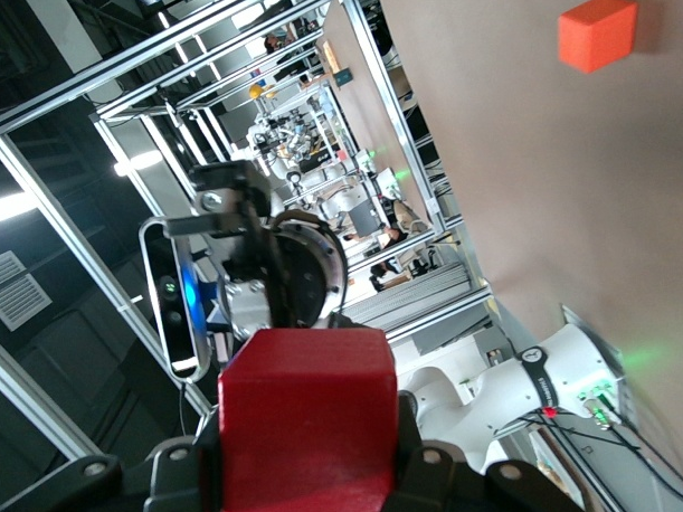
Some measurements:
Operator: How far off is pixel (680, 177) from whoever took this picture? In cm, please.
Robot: 44.9
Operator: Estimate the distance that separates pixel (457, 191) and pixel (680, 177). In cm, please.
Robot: 97.1
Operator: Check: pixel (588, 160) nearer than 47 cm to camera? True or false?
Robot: False
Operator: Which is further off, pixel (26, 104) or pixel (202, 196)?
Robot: pixel (26, 104)
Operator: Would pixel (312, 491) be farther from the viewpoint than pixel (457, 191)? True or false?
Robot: False
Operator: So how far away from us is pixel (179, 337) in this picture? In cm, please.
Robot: 28.3
